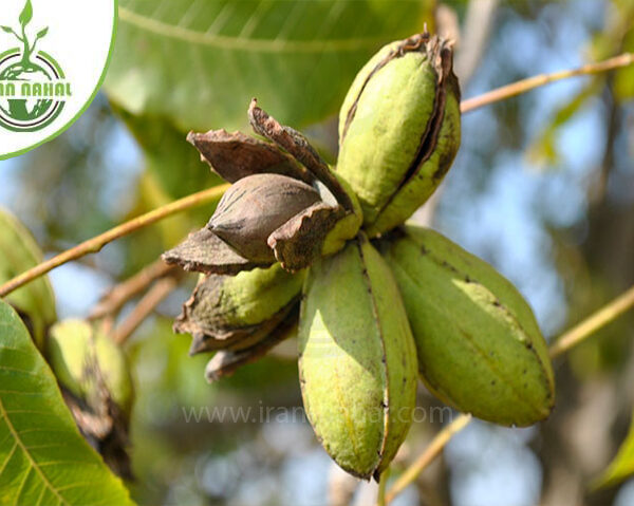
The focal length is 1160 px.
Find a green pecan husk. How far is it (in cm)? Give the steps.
Location: (357, 359)
Edge pixels: (349, 243), (366, 478)
Size in the image = √((366 − 349)² + (478 − 243)²) = 236 px
Real size ≈ 5.0 cm
Depth = focal length × real size / size in the image = 1160 × 5.0 / 236 = 24.6 cm
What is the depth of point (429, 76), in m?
0.256
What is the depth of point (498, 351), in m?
0.255
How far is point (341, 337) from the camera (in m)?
0.247
